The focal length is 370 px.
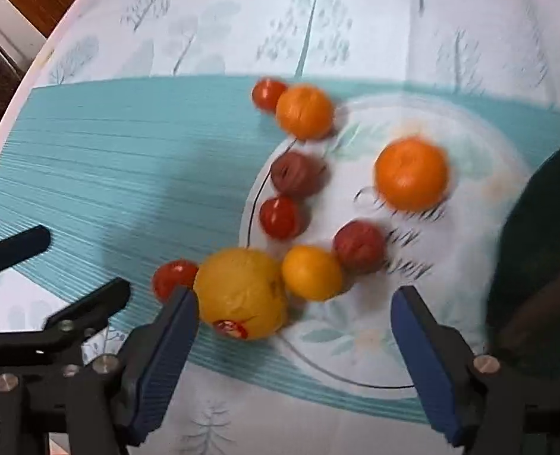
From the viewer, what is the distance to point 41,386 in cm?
7.4

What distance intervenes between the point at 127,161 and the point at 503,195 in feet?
0.96

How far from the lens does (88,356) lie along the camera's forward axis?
0.25 meters

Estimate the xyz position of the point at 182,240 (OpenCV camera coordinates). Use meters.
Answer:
(-0.070, 0.010, 0.255)

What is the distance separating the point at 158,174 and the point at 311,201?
0.13 metres

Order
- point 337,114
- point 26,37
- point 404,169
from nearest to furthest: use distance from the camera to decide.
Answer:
point 404,169
point 337,114
point 26,37

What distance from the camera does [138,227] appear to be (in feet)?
0.89

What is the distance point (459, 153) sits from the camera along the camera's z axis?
216 millimetres

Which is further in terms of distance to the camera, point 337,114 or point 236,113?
point 236,113

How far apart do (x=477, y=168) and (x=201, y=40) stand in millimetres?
276

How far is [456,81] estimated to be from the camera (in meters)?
0.23

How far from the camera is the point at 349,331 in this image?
0.677 feet

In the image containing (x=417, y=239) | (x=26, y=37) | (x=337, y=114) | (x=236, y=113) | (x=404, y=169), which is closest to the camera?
(x=404, y=169)

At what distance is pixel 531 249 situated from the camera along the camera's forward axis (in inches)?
6.67

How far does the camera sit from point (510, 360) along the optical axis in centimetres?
15.0

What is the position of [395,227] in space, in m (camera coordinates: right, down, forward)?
(0.071, 0.000, 0.216)

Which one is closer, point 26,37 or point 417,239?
point 417,239

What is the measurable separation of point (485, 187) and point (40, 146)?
439 mm

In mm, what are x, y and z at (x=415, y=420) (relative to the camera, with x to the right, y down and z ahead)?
(77, 114, 179)

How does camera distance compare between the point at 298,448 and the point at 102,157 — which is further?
the point at 102,157

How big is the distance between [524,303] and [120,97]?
376mm

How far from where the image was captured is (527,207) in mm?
170

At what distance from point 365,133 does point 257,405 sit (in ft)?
0.64
